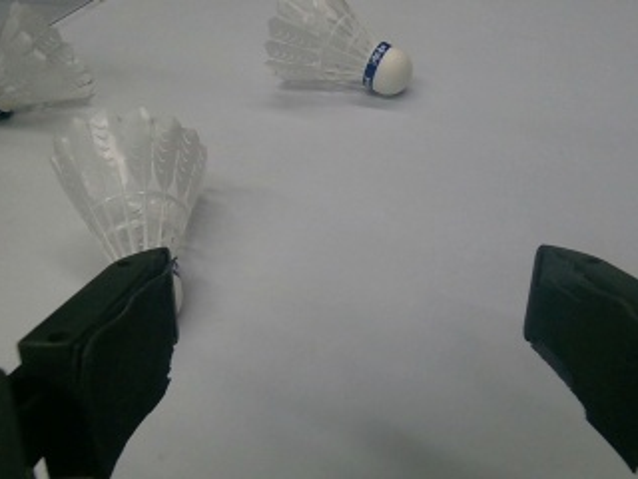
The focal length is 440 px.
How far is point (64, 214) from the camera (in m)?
0.221
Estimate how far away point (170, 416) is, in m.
0.144
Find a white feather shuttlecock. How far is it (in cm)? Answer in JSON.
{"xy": [321, 48], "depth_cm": 24.2}
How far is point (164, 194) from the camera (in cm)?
17.0
